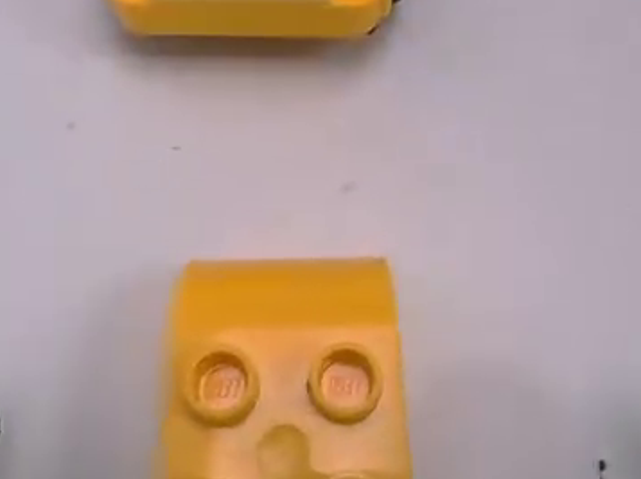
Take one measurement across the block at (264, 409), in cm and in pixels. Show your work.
True size ~ 3.1 cm
Edge pixels: (164, 409), (406, 409)
Size in pixels = 406 - 164 = 242 px
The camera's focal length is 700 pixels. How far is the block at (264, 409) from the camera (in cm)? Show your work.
Distance from the camera = focal length * true size / size in pixels = 700 * 3.1 / 242 = 9.0 cm
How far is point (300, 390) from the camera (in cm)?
9.0
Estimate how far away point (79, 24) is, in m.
0.150
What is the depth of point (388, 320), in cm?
9.4
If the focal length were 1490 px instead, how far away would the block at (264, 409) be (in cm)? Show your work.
Distance from the camera = focal length * true size / size in pixels = 1490 * 3.1 / 242 = 19.1 cm
